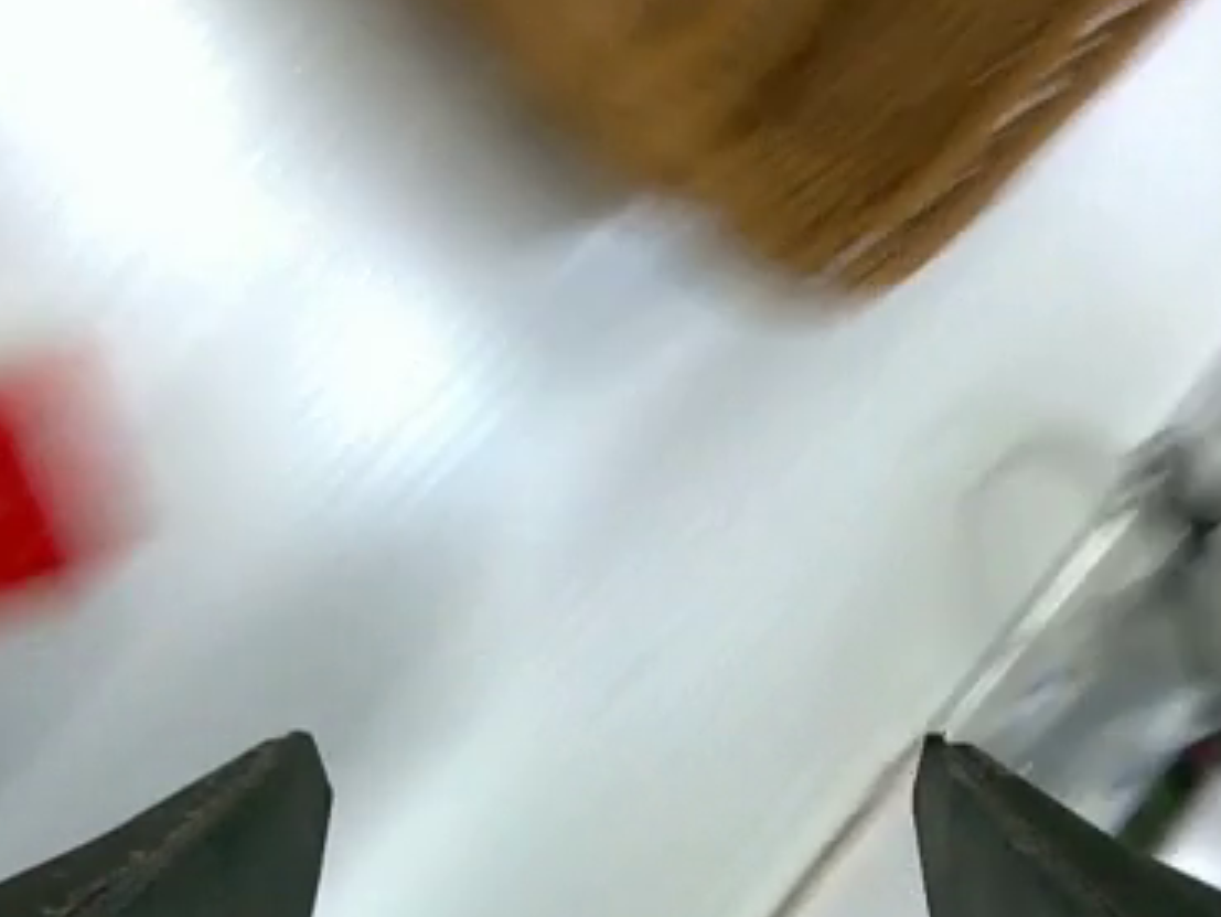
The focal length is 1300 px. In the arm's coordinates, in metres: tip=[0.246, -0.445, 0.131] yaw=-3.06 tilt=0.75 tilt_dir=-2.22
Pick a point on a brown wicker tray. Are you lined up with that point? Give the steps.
Brown wicker tray: at (818, 21)
Going straight down, the gripper lands at: (298, 523)
Error right in the picture ~ 0.109 m
Error up in the picture ~ 0.090 m
Picture right, in the arm's axes = (cos(yaw), sin(yaw)) = (cos(-3.06), sin(-3.06)) = (-0.997, -0.082)
Picture up, in the arm's axes = (-sin(yaw), cos(yaw)) = (0.082, -0.997)
Move = error right * picture right + error up * picture up = 0.109 * (-0.997, -0.082) + 0.090 * (0.082, -0.997) = (-0.101, -0.099) m
Target = tip + move = (0.246, -0.445) + (-0.101, -0.099) = (0.145, -0.544) m
Length of the move = sqrt((-0.101)**2 + (-0.099)**2) = 0.141 m
Lined up (within 0.02 m)? 0.141 >= 0.02, so no
